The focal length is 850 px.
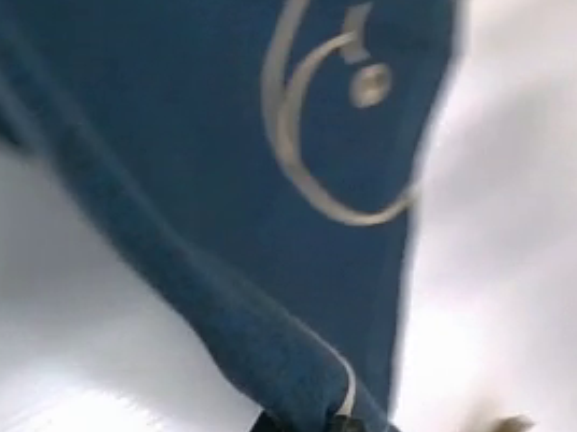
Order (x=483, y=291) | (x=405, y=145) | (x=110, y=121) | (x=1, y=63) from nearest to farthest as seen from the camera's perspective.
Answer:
(x=1, y=63)
(x=110, y=121)
(x=405, y=145)
(x=483, y=291)

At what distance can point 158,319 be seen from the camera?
0.35 meters

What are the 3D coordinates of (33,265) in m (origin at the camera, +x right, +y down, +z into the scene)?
(-0.094, 0.019, 0.320)

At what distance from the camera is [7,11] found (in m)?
0.30

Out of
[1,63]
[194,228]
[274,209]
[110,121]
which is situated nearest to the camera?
[1,63]

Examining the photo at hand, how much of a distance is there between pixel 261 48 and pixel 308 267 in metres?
0.10

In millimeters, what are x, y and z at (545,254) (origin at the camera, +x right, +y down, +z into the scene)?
(171, 26, 556)

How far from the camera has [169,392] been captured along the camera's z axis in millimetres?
356

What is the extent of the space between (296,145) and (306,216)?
0.03 meters

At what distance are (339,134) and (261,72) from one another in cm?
5.5

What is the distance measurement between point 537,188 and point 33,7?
34.5cm

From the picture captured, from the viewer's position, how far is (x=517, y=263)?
535 mm

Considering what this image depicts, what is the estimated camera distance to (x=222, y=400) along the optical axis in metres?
0.37

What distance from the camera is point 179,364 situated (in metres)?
0.36

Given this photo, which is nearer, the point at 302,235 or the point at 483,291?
the point at 302,235

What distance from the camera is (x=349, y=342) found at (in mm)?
426

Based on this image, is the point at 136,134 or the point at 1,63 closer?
the point at 1,63

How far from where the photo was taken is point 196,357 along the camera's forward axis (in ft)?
1.19

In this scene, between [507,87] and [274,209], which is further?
[507,87]

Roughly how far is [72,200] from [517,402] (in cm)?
34.6

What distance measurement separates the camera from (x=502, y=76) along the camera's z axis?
512 millimetres

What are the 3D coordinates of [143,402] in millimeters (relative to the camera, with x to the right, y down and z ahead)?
(-60, 78, 349)

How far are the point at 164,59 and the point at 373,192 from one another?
13.6cm
